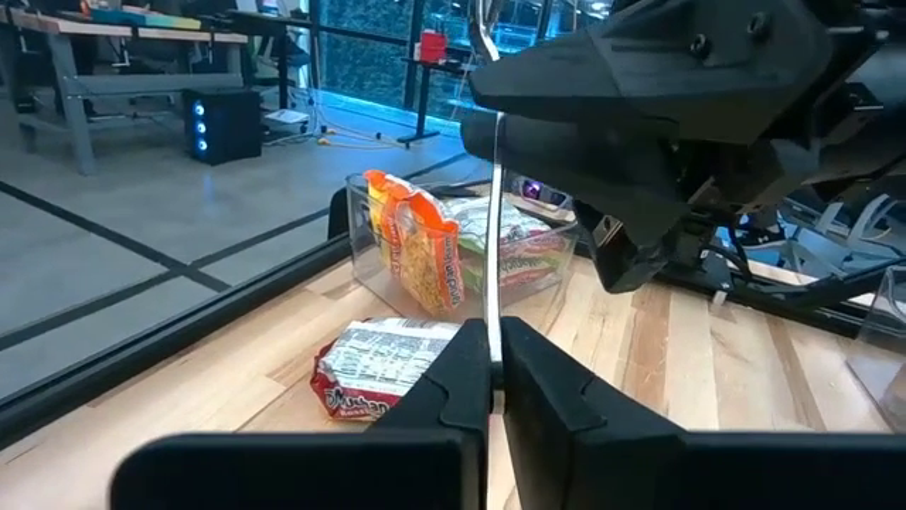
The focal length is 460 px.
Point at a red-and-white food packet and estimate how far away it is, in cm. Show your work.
Location: (375, 360)
Opposite edges: (326, 408), (415, 320)
Apparent size = √((415 − 326)² + (408 − 320)²) = 125 px
True size ≈ 8.7 cm
Distance = focal length × true size / apparent size = 460 × 8.7 / 125 = 32.0 cm
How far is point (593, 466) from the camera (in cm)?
5.1
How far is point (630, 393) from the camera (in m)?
0.392
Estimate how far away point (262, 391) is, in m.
0.334
